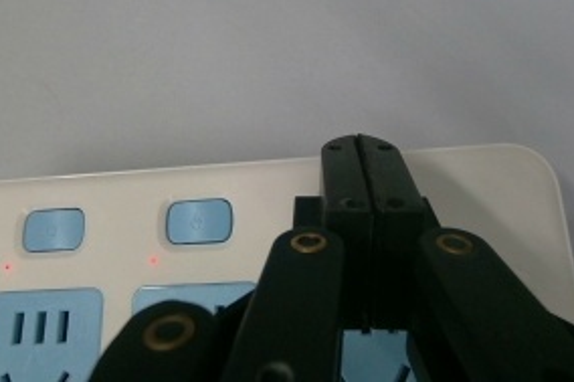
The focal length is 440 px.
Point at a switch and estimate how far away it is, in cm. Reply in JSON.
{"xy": [53, 233], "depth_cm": 11.9}
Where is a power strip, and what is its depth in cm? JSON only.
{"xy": [15, 283], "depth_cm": 11.7}
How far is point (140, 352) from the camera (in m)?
0.053
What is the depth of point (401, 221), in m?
0.074
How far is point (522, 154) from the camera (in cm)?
10.8
